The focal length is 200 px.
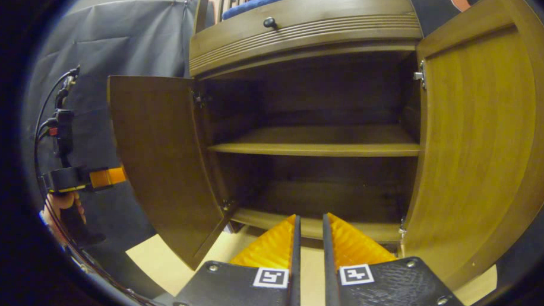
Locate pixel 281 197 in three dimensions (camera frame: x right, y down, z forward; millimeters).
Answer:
(31, 178, 654)

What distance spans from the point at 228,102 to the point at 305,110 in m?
0.258

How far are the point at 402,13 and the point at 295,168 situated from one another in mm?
664

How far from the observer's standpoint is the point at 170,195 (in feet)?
1.254

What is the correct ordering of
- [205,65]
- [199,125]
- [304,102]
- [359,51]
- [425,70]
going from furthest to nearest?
[304,102], [199,125], [205,65], [359,51], [425,70]

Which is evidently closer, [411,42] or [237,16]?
[411,42]

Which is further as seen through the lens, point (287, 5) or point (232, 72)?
point (232, 72)

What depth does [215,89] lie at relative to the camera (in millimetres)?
493

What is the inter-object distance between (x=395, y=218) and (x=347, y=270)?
47.6cm

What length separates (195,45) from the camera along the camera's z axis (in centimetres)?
39.3

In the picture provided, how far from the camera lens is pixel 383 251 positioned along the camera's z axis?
3.09 inches

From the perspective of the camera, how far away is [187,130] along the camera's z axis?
0.433 m

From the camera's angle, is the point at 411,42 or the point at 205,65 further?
the point at 205,65

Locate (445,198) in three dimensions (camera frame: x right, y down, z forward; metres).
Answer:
(0.213, 0.074, 0.158)

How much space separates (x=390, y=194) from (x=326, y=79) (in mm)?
482

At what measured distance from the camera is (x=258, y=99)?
0.679 m

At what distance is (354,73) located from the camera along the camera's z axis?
0.493m

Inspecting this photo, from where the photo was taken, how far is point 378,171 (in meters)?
0.582

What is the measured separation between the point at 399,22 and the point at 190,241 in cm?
68.1

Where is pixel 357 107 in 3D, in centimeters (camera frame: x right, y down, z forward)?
(26.4, -16.2, 53.1)

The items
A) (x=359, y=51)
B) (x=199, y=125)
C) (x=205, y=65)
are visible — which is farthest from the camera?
(x=199, y=125)

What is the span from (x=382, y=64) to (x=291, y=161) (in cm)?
50.5

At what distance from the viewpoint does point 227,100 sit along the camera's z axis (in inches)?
21.44
